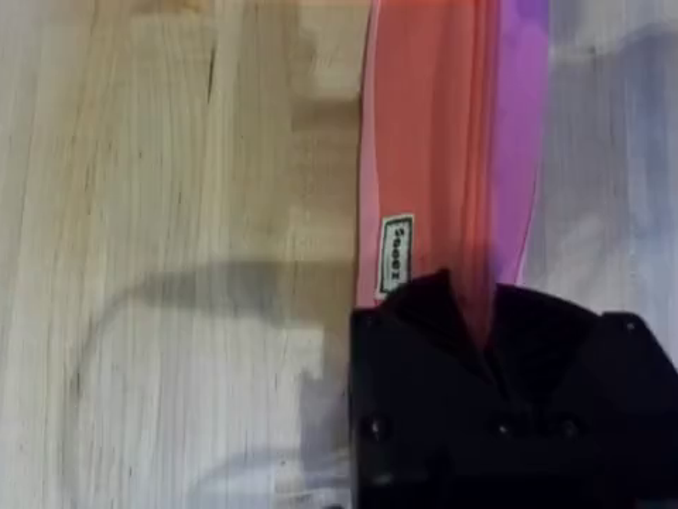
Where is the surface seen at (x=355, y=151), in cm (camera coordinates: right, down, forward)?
(0.9, -5.5, 27.8)

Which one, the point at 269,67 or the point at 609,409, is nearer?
the point at 609,409

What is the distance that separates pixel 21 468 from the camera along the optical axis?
249mm

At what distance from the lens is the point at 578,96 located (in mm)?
288

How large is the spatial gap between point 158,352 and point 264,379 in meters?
0.055

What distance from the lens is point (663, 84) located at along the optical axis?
0.953 ft

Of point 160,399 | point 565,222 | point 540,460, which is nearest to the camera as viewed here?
point 540,460

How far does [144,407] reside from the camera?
25.4cm

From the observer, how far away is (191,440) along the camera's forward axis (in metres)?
0.252

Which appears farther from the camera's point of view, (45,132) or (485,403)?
(45,132)

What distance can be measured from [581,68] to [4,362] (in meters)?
0.343

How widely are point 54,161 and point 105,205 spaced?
0.037 m

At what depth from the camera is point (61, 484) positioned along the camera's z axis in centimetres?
24.8

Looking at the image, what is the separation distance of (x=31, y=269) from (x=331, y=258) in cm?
15.4

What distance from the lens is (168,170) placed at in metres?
0.275

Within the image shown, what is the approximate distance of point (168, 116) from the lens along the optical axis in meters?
0.279

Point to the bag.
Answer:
(444,142)

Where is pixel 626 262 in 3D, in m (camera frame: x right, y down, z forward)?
(0.152, 0.004, 0.273)
